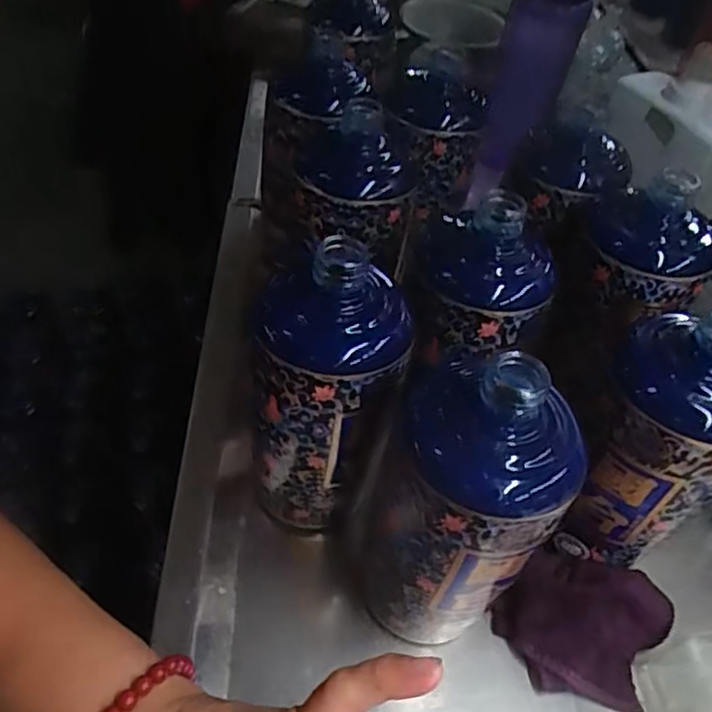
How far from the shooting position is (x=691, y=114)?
48.2 cm

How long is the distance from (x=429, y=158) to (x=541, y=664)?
34.1 cm

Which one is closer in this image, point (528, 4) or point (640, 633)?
point (640, 633)

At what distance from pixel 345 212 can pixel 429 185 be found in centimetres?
12.3

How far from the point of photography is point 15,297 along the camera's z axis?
119.0 centimetres

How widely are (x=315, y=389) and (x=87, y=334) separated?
2.830 feet

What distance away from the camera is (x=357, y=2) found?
1.997 ft

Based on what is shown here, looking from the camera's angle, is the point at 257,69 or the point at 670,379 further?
the point at 257,69

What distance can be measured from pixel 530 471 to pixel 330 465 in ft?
0.387

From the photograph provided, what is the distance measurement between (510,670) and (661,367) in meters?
0.186

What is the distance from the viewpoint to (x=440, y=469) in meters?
0.280

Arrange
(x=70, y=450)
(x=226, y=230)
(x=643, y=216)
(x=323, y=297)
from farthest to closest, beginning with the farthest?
(x=70, y=450), (x=226, y=230), (x=643, y=216), (x=323, y=297)

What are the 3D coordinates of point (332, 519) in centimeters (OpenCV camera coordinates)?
(-1.4, 10.1, 39.7)

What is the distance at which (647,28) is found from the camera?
1095 millimetres

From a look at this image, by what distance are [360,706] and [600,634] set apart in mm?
193

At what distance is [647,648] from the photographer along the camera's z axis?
0.386m

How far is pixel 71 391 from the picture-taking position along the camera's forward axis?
39.53 inches

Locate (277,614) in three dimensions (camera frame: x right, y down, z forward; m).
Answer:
(-0.060, 0.197, 0.488)

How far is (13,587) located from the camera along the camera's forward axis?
0.289m

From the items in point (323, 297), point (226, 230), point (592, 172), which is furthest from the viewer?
point (226, 230)

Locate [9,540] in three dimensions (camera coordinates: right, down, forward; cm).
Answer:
(-17.3, 9.2, 31.6)

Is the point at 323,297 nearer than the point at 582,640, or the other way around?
the point at 323,297

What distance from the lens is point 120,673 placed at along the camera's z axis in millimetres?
261
